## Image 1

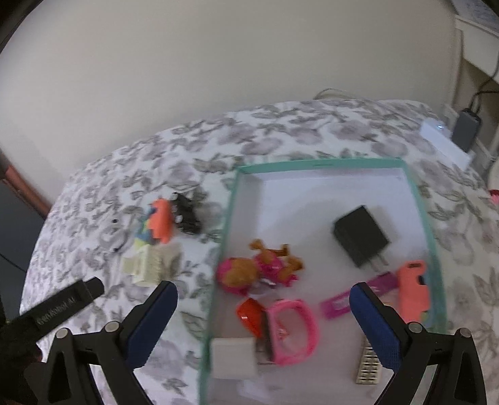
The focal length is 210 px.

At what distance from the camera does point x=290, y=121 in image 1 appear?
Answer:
About 37.3cm.
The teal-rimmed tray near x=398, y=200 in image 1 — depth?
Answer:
About 21.8cm.
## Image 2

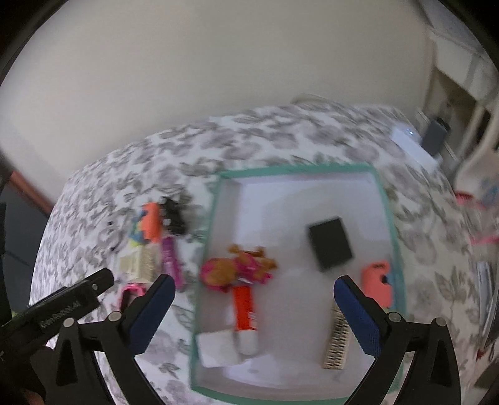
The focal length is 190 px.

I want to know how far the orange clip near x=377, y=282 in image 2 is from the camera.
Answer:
About 16.8cm.
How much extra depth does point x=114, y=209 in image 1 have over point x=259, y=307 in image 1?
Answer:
About 20.0cm.
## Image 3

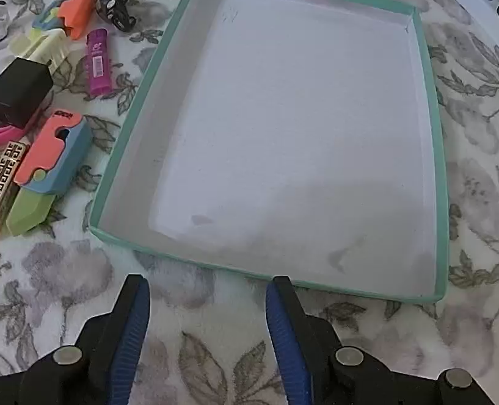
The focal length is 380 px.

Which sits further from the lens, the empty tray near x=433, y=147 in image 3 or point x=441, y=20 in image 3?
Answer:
Point x=441, y=20 in image 3.
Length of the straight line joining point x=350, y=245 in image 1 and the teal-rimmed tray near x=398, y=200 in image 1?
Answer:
About 10.9cm.
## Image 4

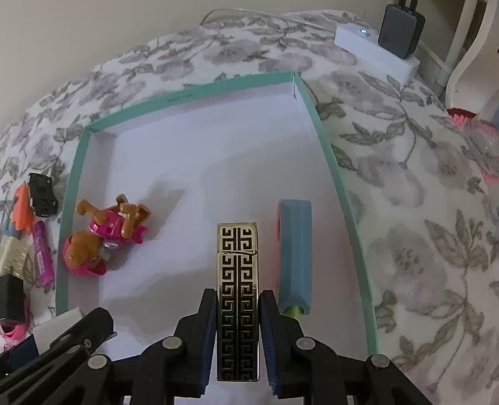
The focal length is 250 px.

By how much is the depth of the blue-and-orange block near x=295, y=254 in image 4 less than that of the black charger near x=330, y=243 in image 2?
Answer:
6.4cm.
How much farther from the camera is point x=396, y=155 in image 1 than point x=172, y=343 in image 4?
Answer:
19.4cm.
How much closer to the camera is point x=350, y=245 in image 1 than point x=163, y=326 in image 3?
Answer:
4.1cm.
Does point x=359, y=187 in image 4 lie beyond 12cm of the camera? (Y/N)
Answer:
Y.
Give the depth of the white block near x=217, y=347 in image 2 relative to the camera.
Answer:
About 16.5cm.
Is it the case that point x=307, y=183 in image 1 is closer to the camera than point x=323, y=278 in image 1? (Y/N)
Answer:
N.
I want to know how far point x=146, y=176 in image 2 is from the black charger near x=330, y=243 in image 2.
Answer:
About 38.4cm.
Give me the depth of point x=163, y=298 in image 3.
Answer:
About 23.2cm.
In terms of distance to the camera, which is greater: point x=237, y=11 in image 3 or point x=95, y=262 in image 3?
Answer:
Point x=237, y=11 in image 3.
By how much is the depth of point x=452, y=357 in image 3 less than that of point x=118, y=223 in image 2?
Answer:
9.7cm.
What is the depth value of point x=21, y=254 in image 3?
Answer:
About 23.4cm.
